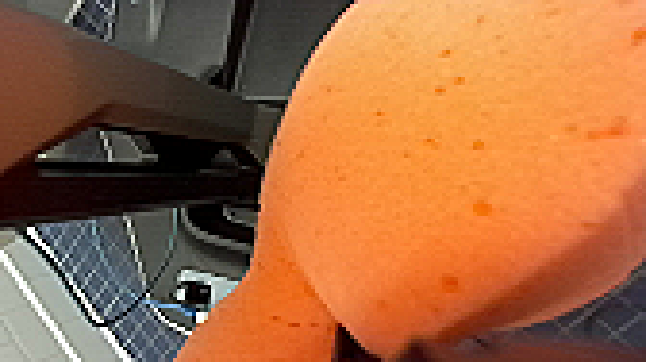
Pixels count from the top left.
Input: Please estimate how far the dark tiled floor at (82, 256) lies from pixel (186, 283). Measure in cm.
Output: The distance is about 71.5 cm.
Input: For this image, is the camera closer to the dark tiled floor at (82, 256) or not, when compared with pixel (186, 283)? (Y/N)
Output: N.
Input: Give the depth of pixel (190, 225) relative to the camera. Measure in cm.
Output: It's about 42.1 cm away.
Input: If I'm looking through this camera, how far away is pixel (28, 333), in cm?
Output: The depth is 88.4 cm.
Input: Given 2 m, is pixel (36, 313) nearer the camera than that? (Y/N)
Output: Y.
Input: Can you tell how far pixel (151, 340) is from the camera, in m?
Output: Close to 0.851 m.
